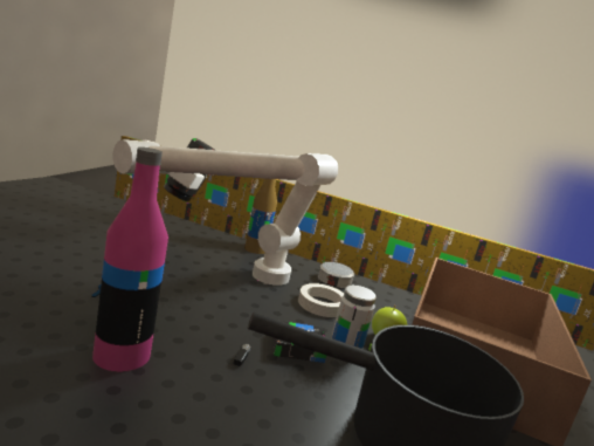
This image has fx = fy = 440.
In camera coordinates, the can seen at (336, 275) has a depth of 1036 millimeters.
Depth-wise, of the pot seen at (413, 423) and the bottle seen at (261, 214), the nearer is the pot.
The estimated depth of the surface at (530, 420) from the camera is 654 millimeters.
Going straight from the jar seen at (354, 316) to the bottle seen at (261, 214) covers 448 millimeters.
